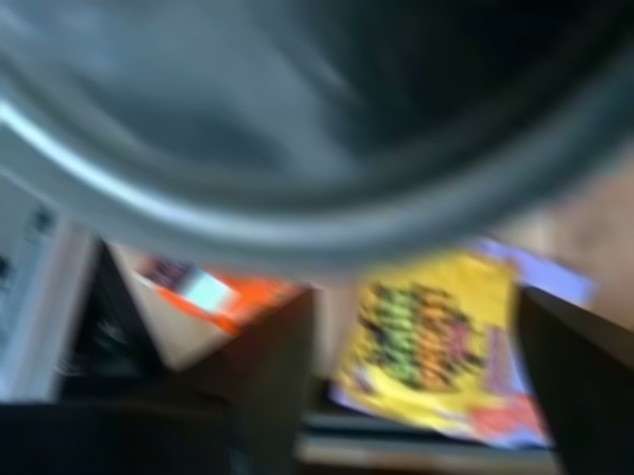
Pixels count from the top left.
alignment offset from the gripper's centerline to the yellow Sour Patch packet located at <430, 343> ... right: 0.007 m, then down: 0.036 m
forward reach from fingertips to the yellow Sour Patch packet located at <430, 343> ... 0.036 m
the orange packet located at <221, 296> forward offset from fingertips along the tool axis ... 0.060 m
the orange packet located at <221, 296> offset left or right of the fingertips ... left: 0.071 m
